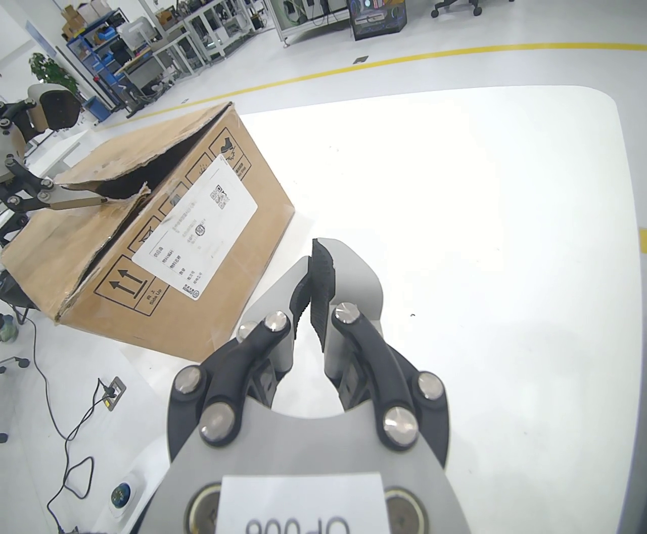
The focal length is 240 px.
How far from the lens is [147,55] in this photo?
3.86 metres

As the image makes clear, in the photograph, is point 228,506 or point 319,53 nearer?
point 228,506

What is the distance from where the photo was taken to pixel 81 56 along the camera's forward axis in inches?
154.24

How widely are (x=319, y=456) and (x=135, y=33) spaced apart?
618.7 centimetres

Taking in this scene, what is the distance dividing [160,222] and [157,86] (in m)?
5.51

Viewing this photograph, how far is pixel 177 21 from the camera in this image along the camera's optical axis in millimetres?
3755

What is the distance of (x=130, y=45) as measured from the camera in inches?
149.28

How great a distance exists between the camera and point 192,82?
3.67m

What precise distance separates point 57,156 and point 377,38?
272.7 centimetres

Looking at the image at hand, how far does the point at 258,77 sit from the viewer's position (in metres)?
2.64

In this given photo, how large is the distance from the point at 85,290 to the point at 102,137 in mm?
5445

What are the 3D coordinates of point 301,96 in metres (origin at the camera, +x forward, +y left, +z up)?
(2.007, 0.125, 1.352)

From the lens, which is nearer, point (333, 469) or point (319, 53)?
point (333, 469)

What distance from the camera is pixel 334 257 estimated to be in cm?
10.9

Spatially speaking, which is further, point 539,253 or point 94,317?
point 539,253

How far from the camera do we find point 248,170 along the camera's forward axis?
10.62 inches

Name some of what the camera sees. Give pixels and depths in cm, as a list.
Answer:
- white label (202,228): 23.2 cm

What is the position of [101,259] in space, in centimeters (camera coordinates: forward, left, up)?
(17.0, 15.5, -0.2)
